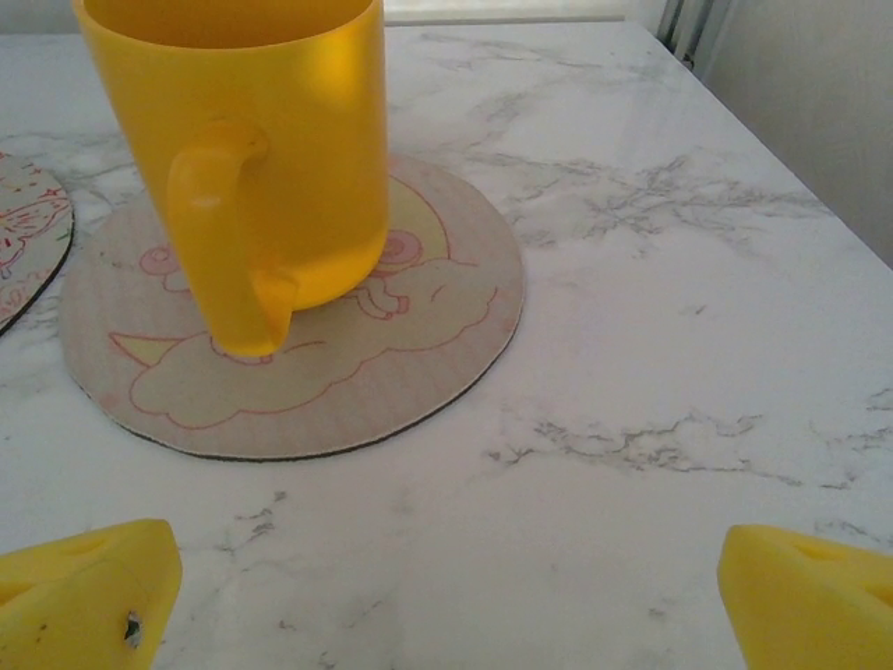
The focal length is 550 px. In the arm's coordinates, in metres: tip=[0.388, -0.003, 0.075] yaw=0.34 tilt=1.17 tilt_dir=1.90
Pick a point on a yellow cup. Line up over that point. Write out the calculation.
Yellow cup: at (258, 155)
Where the gripper would land: (439, 645)
Offset right in the image ≈ -0.050 m
Offset up in the image ≈ 0.090 m
Image right, in the arm's axes = (cos(yaw), sin(yaw)) = (cos(0.34), sin(0.34)) = (0.943, 0.333)
Image up, in the arm's axes = (-sin(yaw), cos(yaw)) = (-0.333, 0.943)
Move = offset right × image right + offset up × image up = -0.050 × (0.943, 0.333) + 0.090 × (-0.333, 0.943) = (-0.077, 0.068) m
Target = tip + move = (0.388, -0.003) + (-0.077, 0.068) = (0.311, 0.065) m
Distance to move = √((-0.077)² + 0.068²) = 0.103 m
Lined up before the move (within 0.02 m)? 0.103 ≥ 0.02, so no
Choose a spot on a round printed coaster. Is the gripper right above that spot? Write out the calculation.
Round printed coaster: at (300, 351)
Where the gripper would land: (439, 645)
Offset right in the image ≈ -0.051 m
Offset up in the image ≈ 0.091 m
Image right, in the arm's axes = (cos(yaw), sin(yaw)) = (cos(0.34), sin(0.34)) = (0.943, 0.333)
Image up, in the arm's axes = (-sin(yaw), cos(yaw)) = (-0.333, 0.943)
Move = offset right × image right + offset up × image up = -0.051 × (0.943, 0.333) + 0.091 × (-0.333, 0.943) = (-0.078, 0.069) m
Target = tip + move = (0.388, -0.003) + (-0.078, 0.069) = (0.310, 0.066) m
Distance to move = √((-0.078)² + 0.069²) = 0.104 m
Lined up (within 0.02 m)? 0.104 ≥ 0.02, so no
